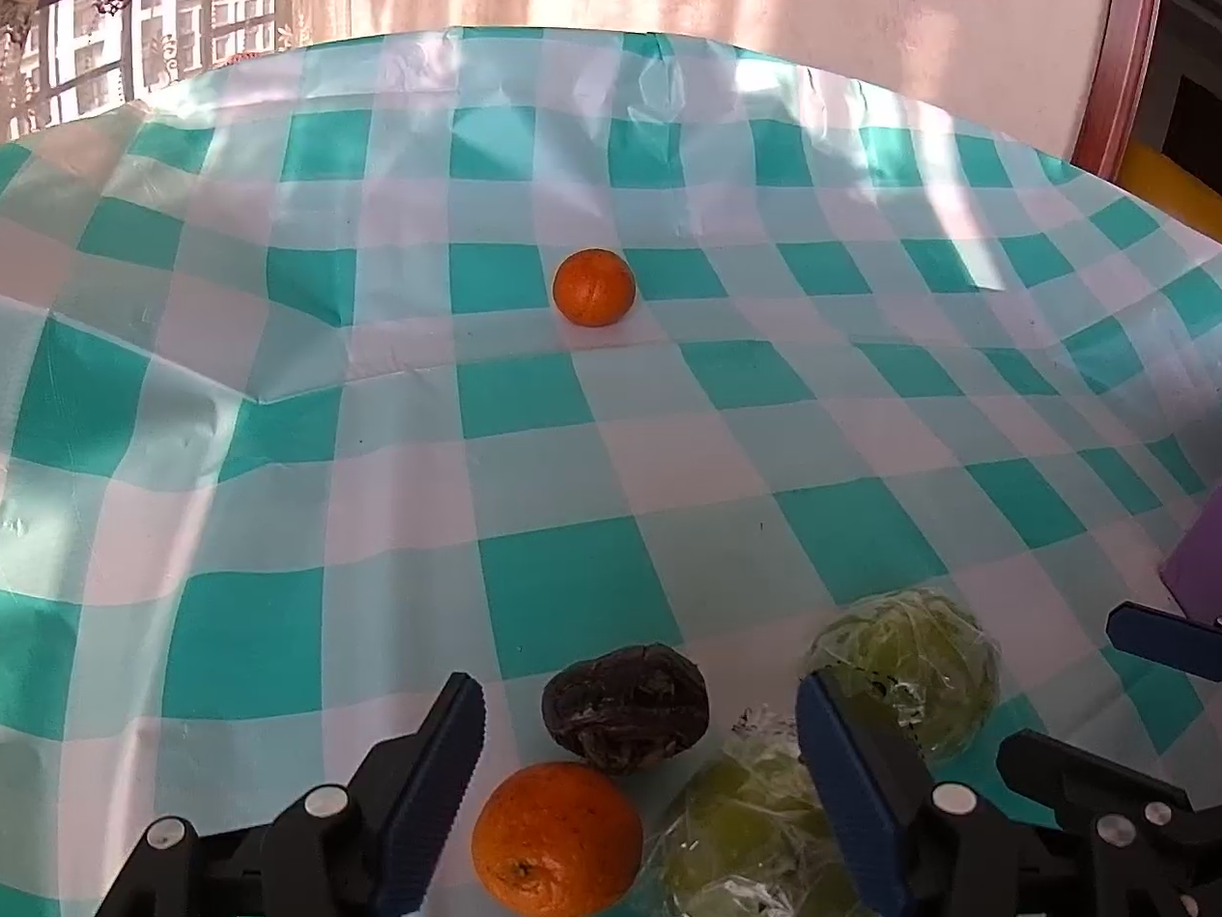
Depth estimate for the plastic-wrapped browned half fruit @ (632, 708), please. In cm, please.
12.6 cm from the camera.
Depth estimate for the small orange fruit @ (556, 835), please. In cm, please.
10.7 cm from the camera.
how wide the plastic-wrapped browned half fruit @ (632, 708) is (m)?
Somewhere near 0.037 m.
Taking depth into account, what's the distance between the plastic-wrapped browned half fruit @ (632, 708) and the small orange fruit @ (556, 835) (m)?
Somewhere around 0.033 m.
